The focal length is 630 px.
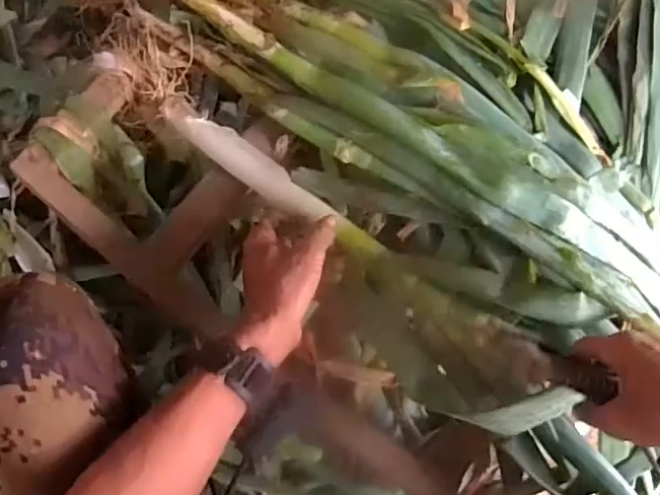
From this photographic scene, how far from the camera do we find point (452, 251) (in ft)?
1.775

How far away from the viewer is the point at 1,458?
37.2 cm

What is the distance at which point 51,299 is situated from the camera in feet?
1.295

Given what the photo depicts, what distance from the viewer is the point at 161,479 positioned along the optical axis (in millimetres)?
377

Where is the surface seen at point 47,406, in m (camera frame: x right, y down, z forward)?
(-0.190, 0.106, 0.380)

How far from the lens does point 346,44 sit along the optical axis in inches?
22.45

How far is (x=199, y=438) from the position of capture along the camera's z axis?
409mm

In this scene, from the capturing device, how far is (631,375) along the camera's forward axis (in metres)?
0.387

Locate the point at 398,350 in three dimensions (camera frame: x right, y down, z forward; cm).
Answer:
(6.1, 9.2, 55.2)

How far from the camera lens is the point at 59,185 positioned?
0.586 m

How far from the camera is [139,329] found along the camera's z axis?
825 millimetres
